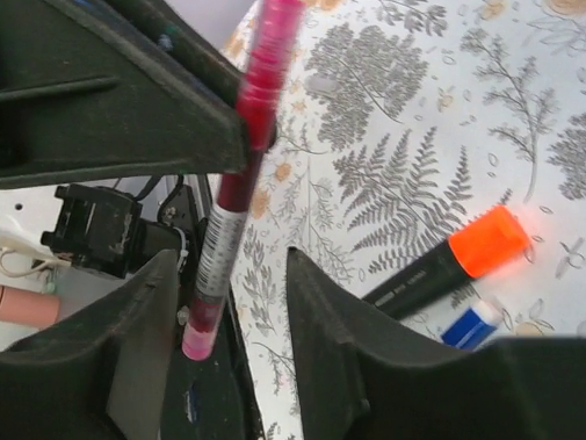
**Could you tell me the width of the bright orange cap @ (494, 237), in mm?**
Around 34 mm across.

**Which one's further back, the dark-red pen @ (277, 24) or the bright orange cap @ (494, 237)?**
Farther: the bright orange cap

